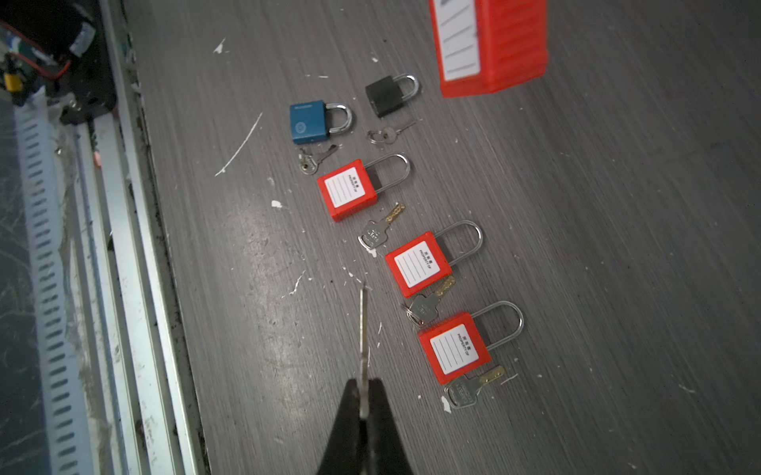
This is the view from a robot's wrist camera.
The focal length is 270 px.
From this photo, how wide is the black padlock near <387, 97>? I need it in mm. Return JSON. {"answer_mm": 33}
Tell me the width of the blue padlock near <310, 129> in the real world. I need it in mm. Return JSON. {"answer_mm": 38}
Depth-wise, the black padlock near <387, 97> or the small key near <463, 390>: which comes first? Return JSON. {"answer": "small key"}
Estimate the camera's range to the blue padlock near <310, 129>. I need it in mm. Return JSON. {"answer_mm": 263}
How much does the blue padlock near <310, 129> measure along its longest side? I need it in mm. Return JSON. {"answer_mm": 64}
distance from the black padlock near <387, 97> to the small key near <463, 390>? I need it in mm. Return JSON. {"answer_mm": 262}
